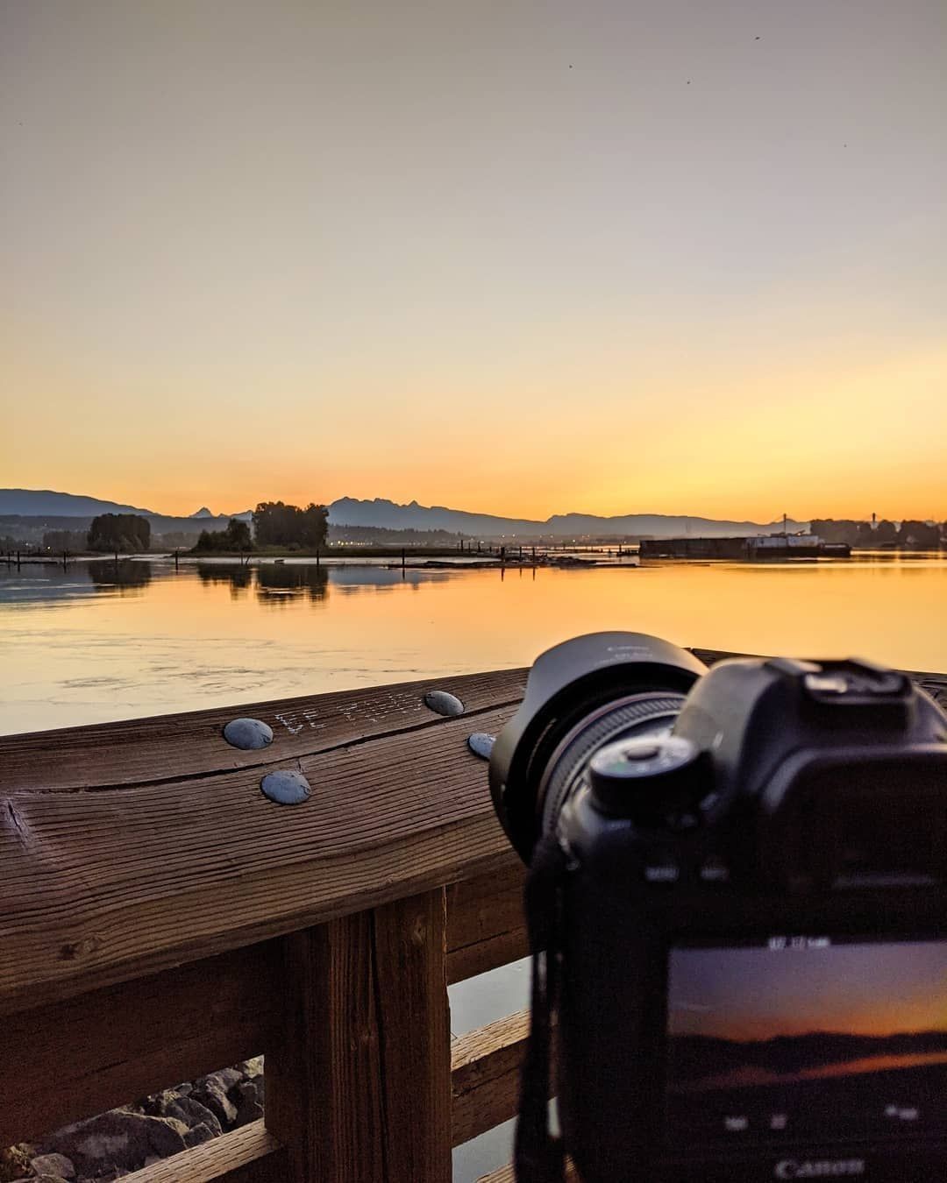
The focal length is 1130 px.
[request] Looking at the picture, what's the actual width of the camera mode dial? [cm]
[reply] 2.7
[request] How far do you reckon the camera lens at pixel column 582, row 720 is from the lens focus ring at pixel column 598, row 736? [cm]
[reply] 1.1
